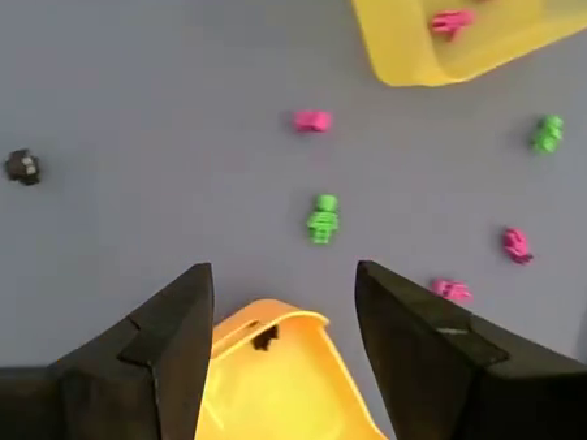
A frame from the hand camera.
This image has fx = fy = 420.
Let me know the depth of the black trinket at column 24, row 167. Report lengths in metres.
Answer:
Around 0.215 m
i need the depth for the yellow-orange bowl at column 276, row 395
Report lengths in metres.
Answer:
Around 0.309 m
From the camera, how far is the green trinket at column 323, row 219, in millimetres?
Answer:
Around 300 mm
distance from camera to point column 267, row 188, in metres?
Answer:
Around 0.291 m
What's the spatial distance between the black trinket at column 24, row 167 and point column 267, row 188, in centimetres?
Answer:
Around 15.0 cm
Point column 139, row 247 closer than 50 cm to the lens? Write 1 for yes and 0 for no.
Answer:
1
